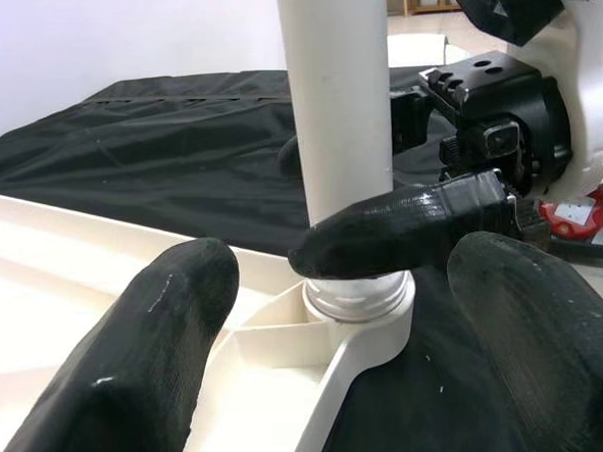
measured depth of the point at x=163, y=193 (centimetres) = 37.5
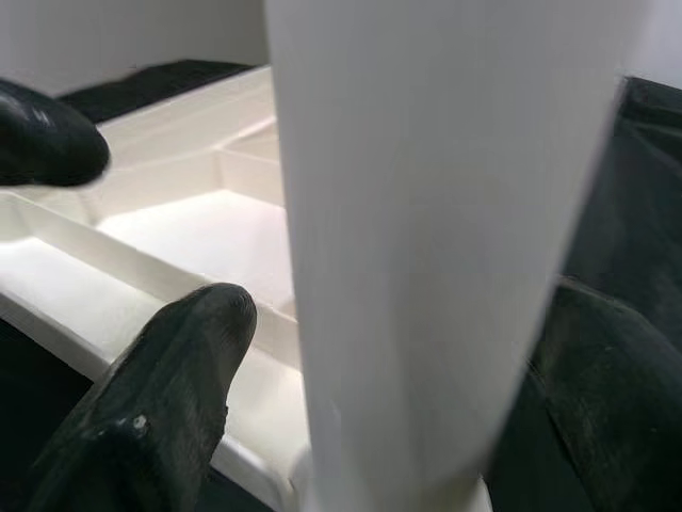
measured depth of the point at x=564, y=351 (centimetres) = 7.4
